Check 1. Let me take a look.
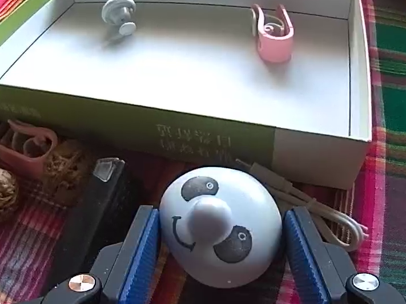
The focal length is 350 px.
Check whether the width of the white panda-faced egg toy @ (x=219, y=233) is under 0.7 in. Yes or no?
No.
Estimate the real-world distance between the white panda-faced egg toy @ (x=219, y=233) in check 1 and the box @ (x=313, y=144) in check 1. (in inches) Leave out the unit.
2.1
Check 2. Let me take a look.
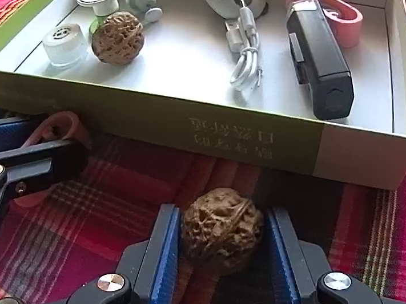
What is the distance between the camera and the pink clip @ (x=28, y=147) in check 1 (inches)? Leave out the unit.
6.5
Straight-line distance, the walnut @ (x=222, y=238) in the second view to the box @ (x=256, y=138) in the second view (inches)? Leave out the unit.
1.6
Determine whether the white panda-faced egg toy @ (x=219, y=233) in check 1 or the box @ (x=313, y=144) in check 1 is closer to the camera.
white panda-faced egg toy
